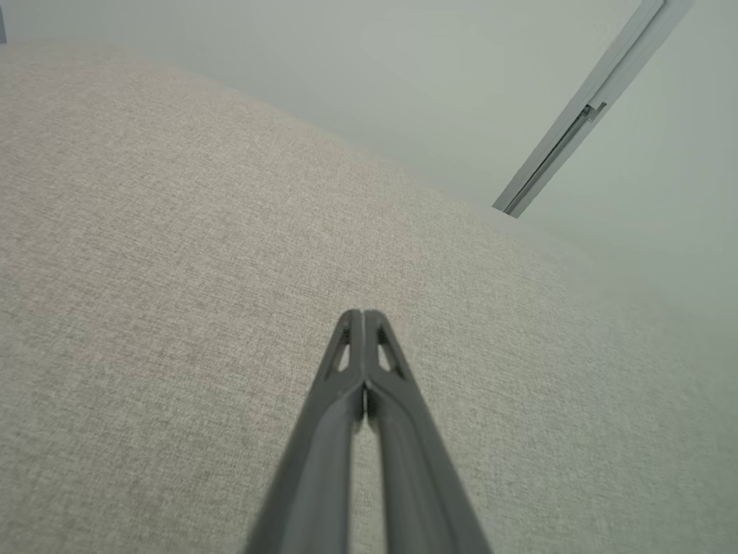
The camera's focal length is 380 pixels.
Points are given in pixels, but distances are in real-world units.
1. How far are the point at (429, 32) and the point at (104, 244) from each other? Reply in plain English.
56.1 centimeters
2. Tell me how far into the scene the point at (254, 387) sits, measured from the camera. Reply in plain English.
The camera is 16.2 centimeters from the point at (254, 387).
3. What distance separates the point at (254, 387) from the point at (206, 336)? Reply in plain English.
The distance is about 3.2 centimeters.
